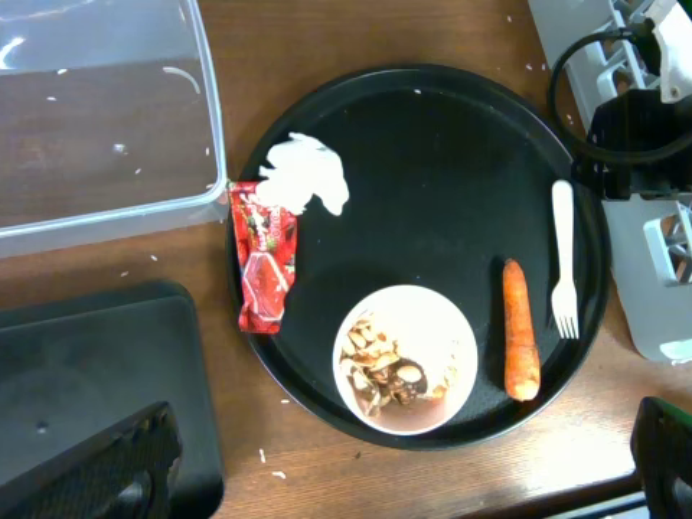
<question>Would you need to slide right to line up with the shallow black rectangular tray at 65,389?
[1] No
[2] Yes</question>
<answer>[1]</answer>
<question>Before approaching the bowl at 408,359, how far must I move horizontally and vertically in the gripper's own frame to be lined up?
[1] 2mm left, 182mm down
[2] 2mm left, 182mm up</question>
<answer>[1]</answer>
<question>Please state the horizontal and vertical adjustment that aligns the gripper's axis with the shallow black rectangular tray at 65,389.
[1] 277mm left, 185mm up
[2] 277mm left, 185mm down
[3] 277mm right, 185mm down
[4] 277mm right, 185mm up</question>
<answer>[2]</answer>
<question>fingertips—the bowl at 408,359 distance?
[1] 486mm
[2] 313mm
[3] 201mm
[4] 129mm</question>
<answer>[2]</answer>
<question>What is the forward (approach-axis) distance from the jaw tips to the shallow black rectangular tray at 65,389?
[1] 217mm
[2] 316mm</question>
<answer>[1]</answer>
